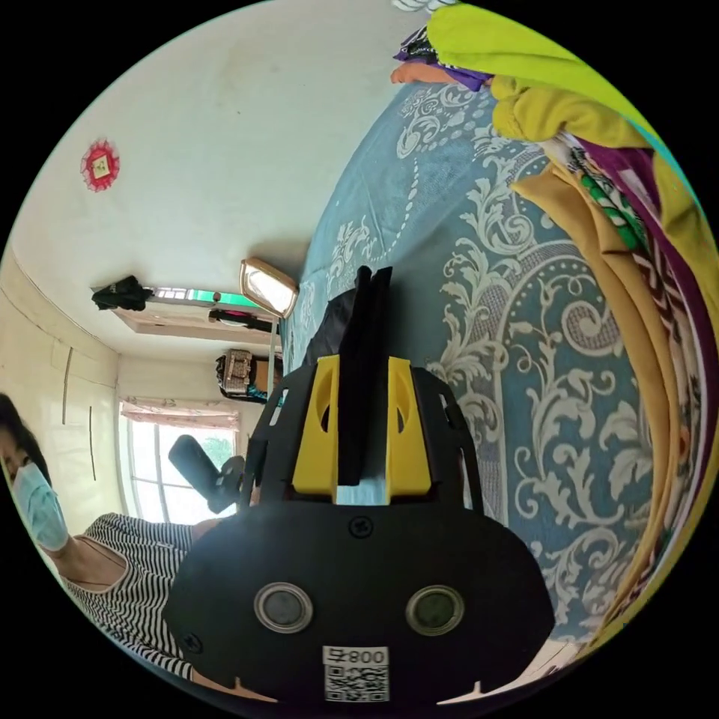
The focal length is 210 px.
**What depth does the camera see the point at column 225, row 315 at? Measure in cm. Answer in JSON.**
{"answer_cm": 148.6}

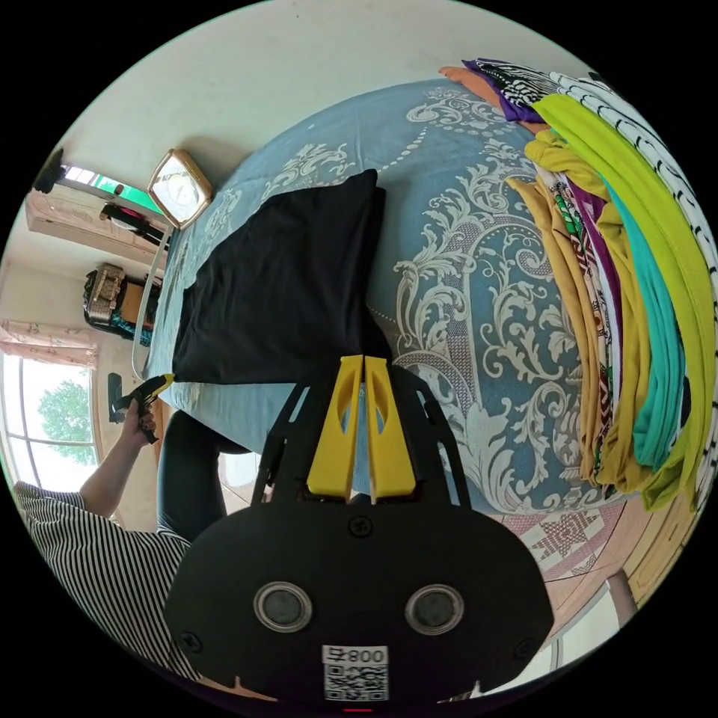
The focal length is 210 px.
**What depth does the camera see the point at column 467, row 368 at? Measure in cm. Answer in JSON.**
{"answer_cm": 20.4}

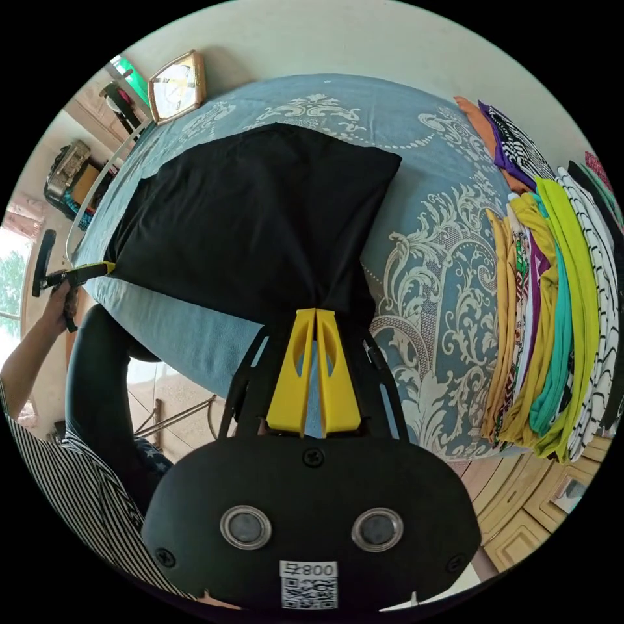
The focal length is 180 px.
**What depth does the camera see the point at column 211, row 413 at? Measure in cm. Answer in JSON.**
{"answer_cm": 87.6}

